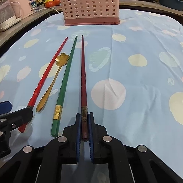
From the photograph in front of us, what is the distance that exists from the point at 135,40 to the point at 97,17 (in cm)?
15.7

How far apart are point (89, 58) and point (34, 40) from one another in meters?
0.221

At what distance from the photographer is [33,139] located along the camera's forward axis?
0.383ft

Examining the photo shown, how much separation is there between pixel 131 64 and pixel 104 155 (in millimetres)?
152

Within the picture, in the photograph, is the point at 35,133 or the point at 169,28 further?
the point at 169,28

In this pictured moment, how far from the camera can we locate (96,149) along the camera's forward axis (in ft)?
0.222

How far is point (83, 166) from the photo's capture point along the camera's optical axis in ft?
0.309

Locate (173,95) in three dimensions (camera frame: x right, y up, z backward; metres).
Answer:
(0.116, -0.007, -0.129)

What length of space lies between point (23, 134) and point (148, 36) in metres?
0.313

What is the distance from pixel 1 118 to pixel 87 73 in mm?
133

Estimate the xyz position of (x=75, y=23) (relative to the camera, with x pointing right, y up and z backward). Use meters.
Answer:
(-0.049, 0.222, -0.320)

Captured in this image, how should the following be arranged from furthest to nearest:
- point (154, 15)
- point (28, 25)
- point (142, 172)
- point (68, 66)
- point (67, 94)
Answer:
point (28, 25), point (154, 15), point (68, 66), point (67, 94), point (142, 172)

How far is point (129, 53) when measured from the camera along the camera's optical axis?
0.630 ft

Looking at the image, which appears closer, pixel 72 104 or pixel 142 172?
pixel 142 172

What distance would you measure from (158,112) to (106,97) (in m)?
0.070

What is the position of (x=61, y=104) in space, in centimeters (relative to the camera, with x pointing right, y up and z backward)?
(-3.8, -1.6, -14.1)

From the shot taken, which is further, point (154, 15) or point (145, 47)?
point (154, 15)

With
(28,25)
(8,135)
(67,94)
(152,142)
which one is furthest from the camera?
(28,25)

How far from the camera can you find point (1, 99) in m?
0.164

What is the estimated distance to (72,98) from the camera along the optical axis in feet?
0.485

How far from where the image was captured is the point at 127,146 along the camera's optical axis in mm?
71

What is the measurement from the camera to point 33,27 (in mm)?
402

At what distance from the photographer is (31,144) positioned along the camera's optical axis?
113mm
